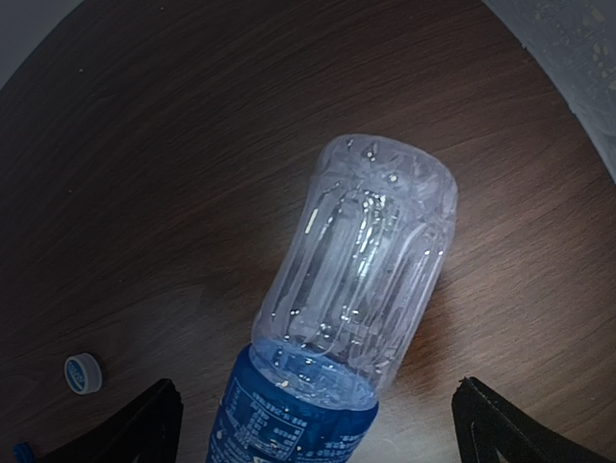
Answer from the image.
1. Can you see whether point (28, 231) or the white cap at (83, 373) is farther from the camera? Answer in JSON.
{"answer": "point (28, 231)"}
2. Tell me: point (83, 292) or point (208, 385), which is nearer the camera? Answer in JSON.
{"answer": "point (208, 385)"}
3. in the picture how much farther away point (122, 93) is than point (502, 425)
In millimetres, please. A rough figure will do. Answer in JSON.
{"answer_mm": 159}
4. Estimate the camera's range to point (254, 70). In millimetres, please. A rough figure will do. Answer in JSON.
{"answer_mm": 196}
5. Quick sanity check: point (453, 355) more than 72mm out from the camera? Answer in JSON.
{"answer": true}
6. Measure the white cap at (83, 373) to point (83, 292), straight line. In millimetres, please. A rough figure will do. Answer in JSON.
{"answer_mm": 61}
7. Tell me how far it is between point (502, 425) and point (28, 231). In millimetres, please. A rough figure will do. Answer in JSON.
{"answer_mm": 363}
